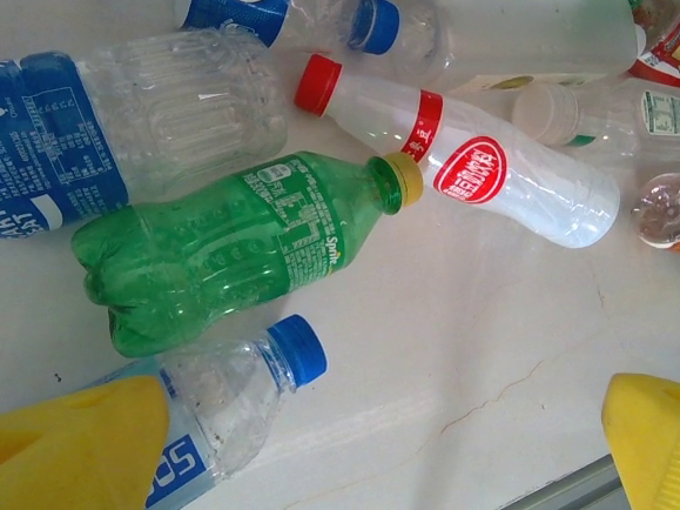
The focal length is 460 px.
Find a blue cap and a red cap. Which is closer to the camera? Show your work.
Blue cap: pixel (301, 350), depth ~ 20.7 cm
Red cap: pixel (317, 85), depth ~ 24.2 cm
Compare the depths: 20.7 < 24.2
Answer: blue cap
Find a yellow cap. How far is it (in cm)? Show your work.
Position in the image: (409, 179)
Edges: (398, 153), (416, 201)
Apparent size = sqrt((416 - 398)**2 + (201 - 153)**2) = 51 px
Physical size ~ 2.7 cm
Distance = focal length * physical size / apparent size = 460 * 2.7 / 51 = 24.4 cm
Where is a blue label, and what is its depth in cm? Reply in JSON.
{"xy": [68, 132], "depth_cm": 15.8}
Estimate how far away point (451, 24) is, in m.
0.251
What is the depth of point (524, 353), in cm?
32.2
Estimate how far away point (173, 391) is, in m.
0.175
